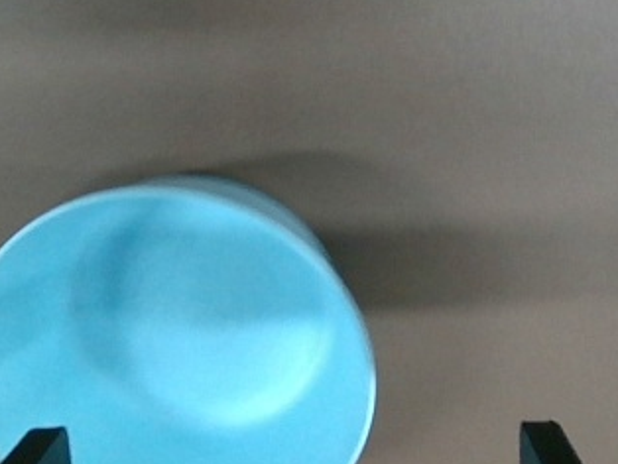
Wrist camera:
1. dist the surface at (581, 347) to the surface at (412, 71)? Tell me briefly.
They're about 4.5 in apart.
2. Does the gap between the lens and the surface at (81, 307) exceed 20 in?
no
3. Estimate, in the real 3D scene, the distance from the surface at (81, 307) to the surface at (343, 376). Tell me briefly.
Roughly 3.7 in in a straight line.
4. Need depth of the surface at (504, 207) from the camera. Tell me briefly.
Roughly 9.7 in from the viewpoint.
5. how far away is the surface at (581, 347) from the camera in this shot
Tell me briefly.
10.4 in, roughly.
6. Checking: how far is the surface at (412, 71) from my camera right now? Tell me briefly.
Roughly 9.2 in from the viewpoint.
7. At what distance from the camera does the surface at (569, 232) appear? Tell me briefly.
It's about 9.8 in away.
8. Calculate the distance from the surface at (569, 232) to the surface at (504, 207). Tell me briefly.
I'd say 0.9 in.
